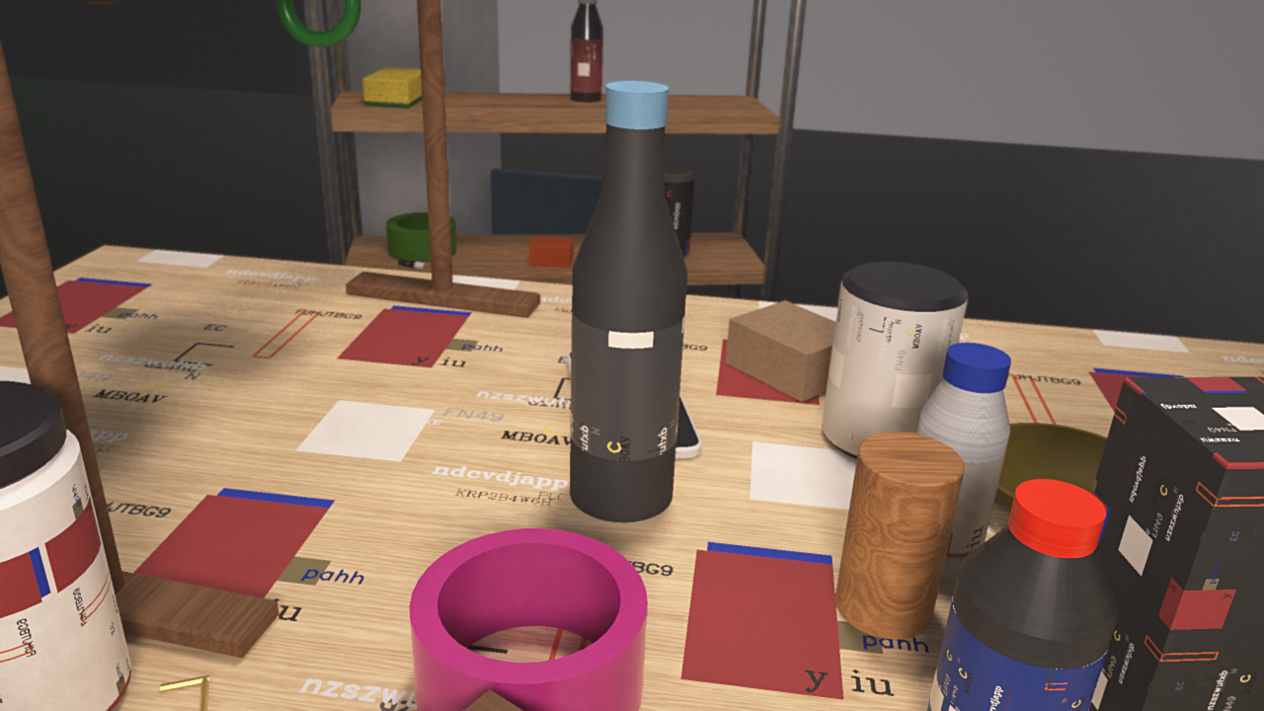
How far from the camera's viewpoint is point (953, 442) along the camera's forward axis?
1.561 feet

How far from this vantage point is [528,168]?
3.913 meters

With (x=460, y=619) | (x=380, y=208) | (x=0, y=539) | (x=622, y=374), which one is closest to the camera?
(x=0, y=539)

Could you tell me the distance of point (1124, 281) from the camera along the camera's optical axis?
2989 millimetres

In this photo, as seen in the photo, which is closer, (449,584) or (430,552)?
(449,584)

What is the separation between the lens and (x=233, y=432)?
0.615m

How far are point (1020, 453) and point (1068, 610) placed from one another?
10.96 inches

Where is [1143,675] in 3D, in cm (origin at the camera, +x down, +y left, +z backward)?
(12.6, -20.1, -38.6)

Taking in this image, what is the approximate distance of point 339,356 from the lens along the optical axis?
0.717 m

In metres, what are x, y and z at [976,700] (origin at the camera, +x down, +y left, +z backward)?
(0.128, -0.128, -0.364)

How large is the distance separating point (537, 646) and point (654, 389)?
14.2 centimetres

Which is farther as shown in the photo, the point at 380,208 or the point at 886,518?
the point at 380,208

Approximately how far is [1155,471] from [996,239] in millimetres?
3145

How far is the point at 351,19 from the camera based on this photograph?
61.7cm

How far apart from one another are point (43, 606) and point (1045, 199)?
3931 millimetres

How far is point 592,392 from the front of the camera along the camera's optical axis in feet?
1.688

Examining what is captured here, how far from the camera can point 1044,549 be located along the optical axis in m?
0.342
